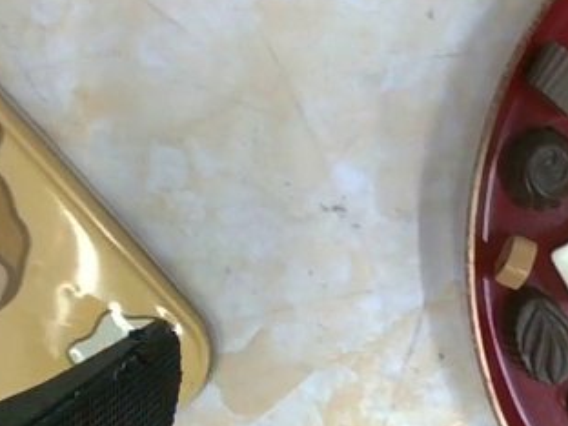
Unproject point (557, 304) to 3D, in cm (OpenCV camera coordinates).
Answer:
(9.7, 3.2, 26.6)

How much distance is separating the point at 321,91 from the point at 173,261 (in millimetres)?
80

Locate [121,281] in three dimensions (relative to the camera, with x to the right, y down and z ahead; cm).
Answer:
(-5.4, 2.3, 27.7)

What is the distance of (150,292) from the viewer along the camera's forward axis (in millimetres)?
277

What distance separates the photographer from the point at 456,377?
285 millimetres

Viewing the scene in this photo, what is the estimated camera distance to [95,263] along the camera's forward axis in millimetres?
277

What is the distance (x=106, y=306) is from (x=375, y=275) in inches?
3.68

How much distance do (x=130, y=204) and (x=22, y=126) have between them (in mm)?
43

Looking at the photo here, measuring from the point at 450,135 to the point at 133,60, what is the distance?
0.376 feet

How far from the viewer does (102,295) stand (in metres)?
0.278

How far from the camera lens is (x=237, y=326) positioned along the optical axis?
0.946ft

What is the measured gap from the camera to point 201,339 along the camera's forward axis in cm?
27.8

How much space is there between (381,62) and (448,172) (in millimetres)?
46

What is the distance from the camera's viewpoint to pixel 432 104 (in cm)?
28.2

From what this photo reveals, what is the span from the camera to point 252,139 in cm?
28.6

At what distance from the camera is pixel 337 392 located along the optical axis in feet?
0.943

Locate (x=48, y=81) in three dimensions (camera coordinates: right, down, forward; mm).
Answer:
(-80, -45, 289)

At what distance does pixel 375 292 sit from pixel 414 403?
0.144ft
